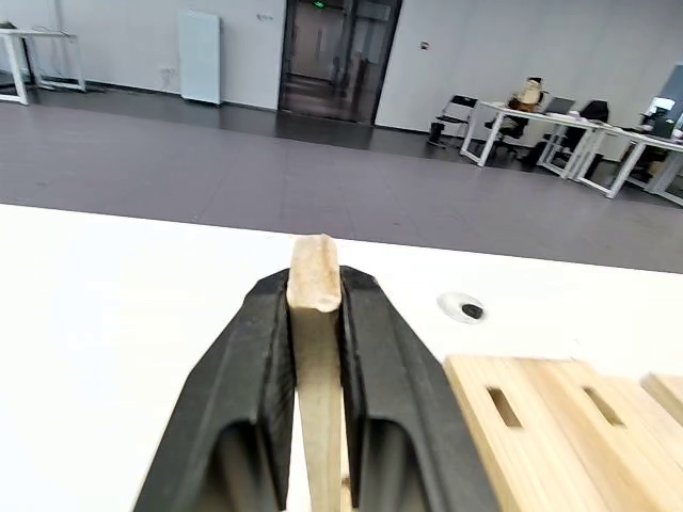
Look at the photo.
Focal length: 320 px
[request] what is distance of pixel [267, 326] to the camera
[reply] 6.7 cm
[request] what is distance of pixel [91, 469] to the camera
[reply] 19.1 cm
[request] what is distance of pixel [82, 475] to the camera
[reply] 18.8 cm
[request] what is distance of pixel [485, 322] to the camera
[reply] 38.5 cm
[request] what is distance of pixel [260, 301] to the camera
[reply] 7.5 cm
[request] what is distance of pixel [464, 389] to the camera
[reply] 24.7 cm
